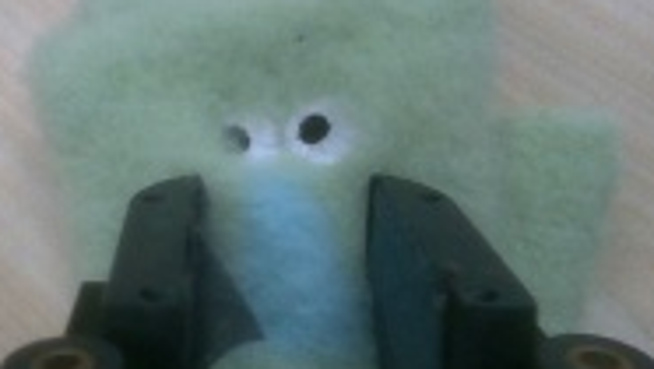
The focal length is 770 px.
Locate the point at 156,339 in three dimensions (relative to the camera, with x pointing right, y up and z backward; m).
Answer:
(-0.016, -0.014, -0.068)

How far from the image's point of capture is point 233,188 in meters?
0.095

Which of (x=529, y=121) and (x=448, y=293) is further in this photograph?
(x=529, y=121)

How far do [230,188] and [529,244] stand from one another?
4.1 centimetres

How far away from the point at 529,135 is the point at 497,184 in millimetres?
18

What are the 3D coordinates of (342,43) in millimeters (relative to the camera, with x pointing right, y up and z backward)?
(2, 18, -100)

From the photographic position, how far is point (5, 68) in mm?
136

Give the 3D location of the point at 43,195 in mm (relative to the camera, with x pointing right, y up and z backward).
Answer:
(-48, -2, -125)

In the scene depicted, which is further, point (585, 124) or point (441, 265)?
point (585, 124)

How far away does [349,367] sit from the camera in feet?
0.300

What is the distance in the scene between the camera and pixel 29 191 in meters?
0.126

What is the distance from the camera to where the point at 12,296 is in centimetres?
11.8

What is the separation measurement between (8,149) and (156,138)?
0.159 feet

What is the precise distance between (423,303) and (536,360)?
0.012m

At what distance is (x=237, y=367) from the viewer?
0.090m

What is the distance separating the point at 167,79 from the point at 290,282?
0.030m

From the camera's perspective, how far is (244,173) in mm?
95

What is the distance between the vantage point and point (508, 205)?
4.15 inches

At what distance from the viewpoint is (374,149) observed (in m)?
0.099
